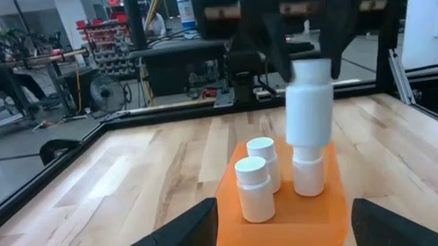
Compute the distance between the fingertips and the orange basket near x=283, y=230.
138 mm
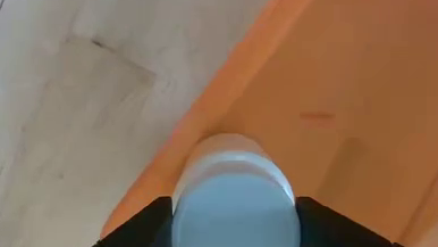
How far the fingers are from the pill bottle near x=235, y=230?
7 mm
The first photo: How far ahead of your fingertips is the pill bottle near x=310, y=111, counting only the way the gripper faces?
126 mm
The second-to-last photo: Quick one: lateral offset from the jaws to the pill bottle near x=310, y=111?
Right by 28 mm
